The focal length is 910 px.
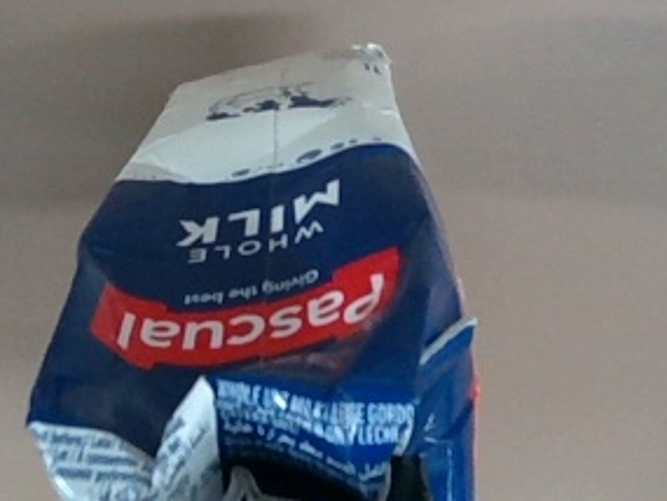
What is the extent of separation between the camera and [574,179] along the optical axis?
0.442 m

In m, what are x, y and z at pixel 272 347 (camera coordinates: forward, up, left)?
(0.149, -0.015, 0.010)

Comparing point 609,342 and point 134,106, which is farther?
point 609,342

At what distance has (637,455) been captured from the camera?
0.519 meters

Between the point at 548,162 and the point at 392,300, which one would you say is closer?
the point at 392,300

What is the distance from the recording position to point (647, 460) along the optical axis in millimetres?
521

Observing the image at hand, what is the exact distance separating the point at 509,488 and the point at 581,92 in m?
0.239

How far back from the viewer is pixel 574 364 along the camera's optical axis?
492mm

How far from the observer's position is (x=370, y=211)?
18.4 cm

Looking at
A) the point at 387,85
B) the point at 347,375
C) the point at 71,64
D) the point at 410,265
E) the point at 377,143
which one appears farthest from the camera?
the point at 71,64

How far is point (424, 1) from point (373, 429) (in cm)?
30.1

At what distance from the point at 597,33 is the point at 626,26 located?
0.013 meters

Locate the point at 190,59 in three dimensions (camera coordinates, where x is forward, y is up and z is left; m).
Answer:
(0.421, 0.090, 0.068)

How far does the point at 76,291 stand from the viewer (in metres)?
0.167

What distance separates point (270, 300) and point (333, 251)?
1.8cm

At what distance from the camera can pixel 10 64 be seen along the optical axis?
0.426 meters

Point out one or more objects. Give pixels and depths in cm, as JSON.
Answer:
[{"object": "carton", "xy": [256, 310], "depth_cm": 15.8}]

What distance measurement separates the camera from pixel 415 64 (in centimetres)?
41.8
